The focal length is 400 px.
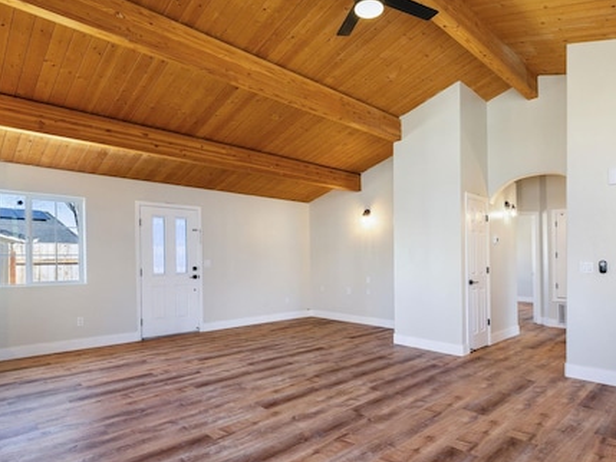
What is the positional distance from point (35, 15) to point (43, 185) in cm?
316

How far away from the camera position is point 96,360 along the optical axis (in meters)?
5.24

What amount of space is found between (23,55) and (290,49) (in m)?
2.37

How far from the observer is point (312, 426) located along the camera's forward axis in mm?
3007

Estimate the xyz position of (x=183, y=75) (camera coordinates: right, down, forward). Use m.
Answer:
(-1.27, -1.60, 4.36)

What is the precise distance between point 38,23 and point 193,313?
474cm

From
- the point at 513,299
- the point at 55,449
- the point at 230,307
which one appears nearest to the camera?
the point at 55,449

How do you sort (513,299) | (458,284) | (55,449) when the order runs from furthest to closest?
(513,299)
(458,284)
(55,449)

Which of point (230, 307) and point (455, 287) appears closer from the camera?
point (455, 287)

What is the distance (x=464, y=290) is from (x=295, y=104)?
3133 mm

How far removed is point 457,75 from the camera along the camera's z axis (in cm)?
507

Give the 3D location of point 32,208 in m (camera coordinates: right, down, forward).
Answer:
(-3.74, -0.28, 5.85)

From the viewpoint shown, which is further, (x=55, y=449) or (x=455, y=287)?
(x=455, y=287)

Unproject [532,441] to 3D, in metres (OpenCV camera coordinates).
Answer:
(1.59, 1.49, 2.60)

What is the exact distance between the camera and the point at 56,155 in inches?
222

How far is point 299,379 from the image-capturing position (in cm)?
419

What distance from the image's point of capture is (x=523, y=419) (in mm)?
2958

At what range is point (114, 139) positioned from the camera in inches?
194

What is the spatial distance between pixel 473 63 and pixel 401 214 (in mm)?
2143

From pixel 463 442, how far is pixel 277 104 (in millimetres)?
4153

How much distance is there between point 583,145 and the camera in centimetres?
401

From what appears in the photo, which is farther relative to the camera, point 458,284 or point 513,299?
point 513,299

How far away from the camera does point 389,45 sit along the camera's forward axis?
14.3 feet
